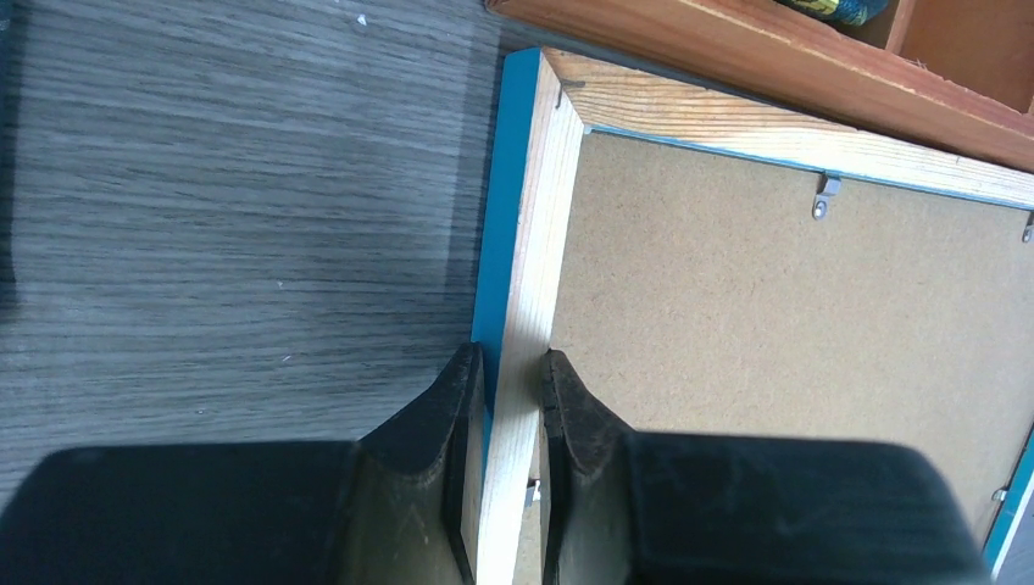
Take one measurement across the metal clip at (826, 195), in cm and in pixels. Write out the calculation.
Physical size ≈ 1.6 cm
Endpoints: (819, 219), (832, 176)
Size in pixels = √((832 − 819)² + (219 − 176)²) = 45 px
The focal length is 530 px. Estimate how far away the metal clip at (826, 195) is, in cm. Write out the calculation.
Depth = focal length × physical size / size in pixels = 530 × 1.6 / 45 = 18.8 cm
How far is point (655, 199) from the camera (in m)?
0.158
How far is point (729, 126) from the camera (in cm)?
15.2
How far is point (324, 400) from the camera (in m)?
0.139
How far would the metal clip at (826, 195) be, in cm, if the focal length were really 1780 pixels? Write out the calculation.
Depth = focal length × physical size / size in pixels = 1780 × 1.6 / 45 = 63.3 cm
